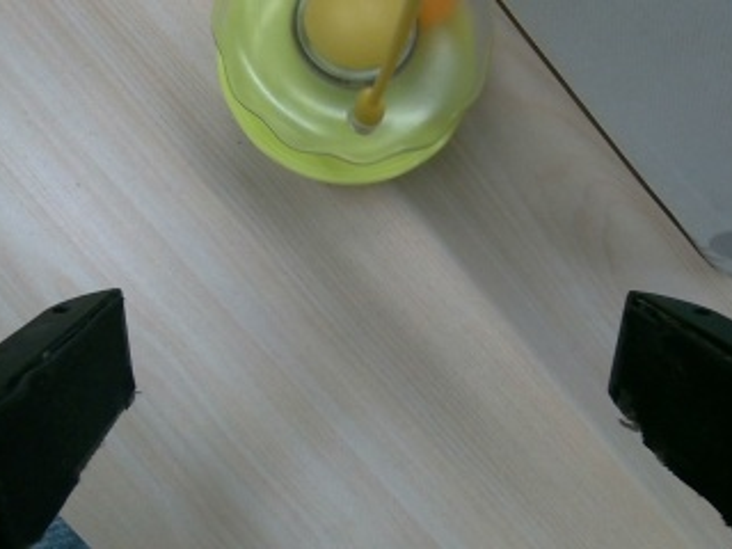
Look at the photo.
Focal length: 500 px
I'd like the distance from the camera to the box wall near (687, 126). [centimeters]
17.5
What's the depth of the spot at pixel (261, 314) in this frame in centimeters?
20.1
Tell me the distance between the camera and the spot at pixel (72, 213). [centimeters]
18.9
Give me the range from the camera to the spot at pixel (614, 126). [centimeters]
20.3
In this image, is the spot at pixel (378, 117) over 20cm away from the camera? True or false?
false
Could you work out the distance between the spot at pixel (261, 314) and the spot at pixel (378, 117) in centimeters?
9.2
